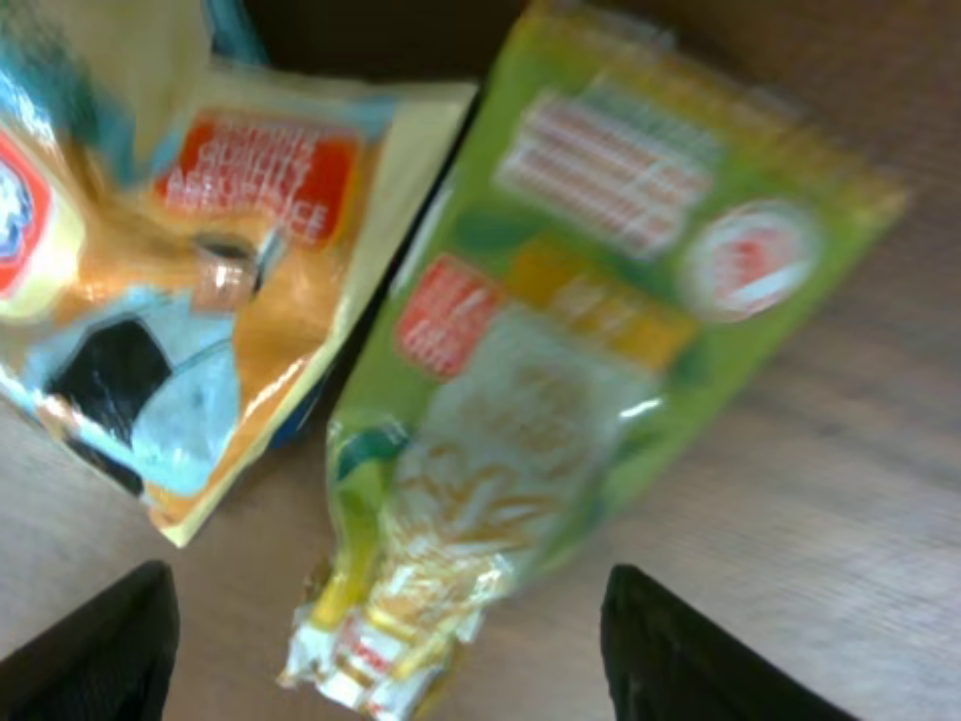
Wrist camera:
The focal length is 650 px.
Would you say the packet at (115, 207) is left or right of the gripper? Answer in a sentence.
Aligning the TCP with the packet at (115, 207) requires a shift to the left.
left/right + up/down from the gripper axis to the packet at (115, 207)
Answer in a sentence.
The alignment correction needed for the packet at (115, 207) in the gripper frame is 49 millimeters left and 47 millimeters up.
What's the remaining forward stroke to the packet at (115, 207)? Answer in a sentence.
The forward distance from the fingertips along the gripper's axis to the packet at (115, 207) is 45 millimeters.
